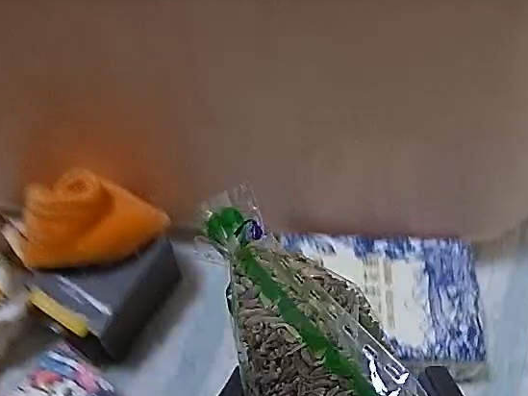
For my lab report, what is the width of the orange cloth at (83, 218)? No need to be exact. Say it as you would aloud.

three centimetres

Looking at this photo, what's the depth of the orange cloth at (83, 218)? No need to be exact. Say it as you would aloud.

twenty-one centimetres

